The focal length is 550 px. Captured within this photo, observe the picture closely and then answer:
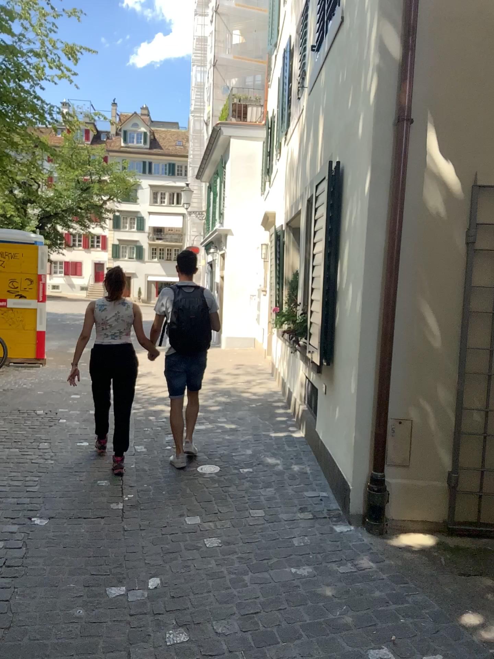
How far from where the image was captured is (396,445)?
345 centimetres

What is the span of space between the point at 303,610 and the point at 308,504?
1214mm

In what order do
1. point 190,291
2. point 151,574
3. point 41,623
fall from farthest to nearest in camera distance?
point 190,291 → point 151,574 → point 41,623

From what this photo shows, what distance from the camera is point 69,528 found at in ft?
11.0

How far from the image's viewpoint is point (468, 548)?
3.24 meters

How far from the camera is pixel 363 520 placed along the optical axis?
3471mm

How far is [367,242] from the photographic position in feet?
11.2

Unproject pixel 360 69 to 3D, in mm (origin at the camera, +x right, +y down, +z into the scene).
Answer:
(751, -1727, 3699)

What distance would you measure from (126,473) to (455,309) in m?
2.75

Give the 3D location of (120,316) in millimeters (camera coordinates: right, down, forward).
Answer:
(-1033, -89, 4488)

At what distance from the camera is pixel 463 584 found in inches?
112

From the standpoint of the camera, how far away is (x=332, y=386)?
162 inches

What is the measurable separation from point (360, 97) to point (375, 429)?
2157mm

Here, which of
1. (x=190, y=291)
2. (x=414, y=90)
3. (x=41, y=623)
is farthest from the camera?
(x=190, y=291)

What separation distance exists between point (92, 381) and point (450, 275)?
9.55 feet

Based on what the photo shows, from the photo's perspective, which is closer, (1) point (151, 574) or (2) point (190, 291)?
(1) point (151, 574)

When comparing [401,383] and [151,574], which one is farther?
[401,383]

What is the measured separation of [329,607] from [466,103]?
286cm

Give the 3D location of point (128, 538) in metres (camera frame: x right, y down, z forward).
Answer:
(-0.70, 1.24, 3.26)

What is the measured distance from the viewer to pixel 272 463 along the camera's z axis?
182 inches

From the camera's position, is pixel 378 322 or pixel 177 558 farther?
pixel 378 322

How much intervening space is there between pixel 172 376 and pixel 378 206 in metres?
2.18

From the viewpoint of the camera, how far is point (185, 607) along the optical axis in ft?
8.48
